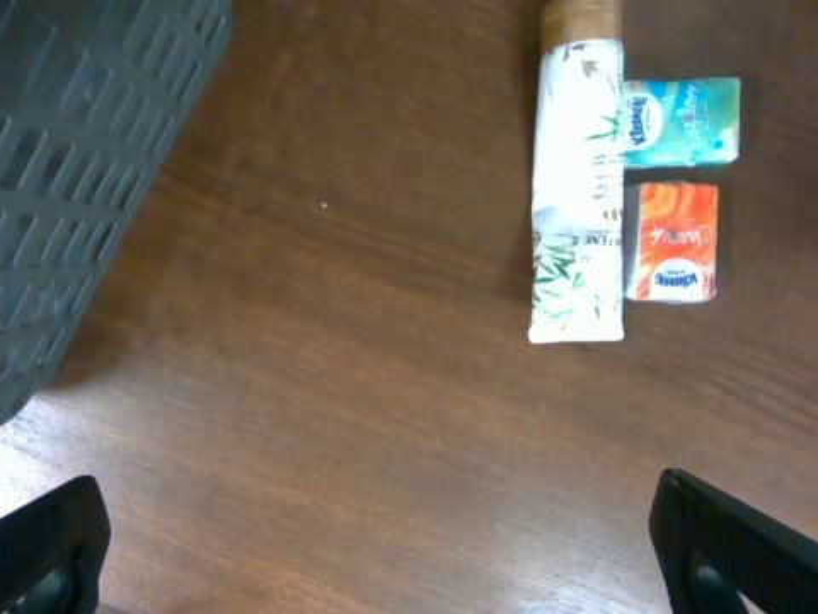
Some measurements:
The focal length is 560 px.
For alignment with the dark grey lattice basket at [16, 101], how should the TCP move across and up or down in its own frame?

left 5.3 in and up 2.0 in

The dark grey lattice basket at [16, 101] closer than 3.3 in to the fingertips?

no

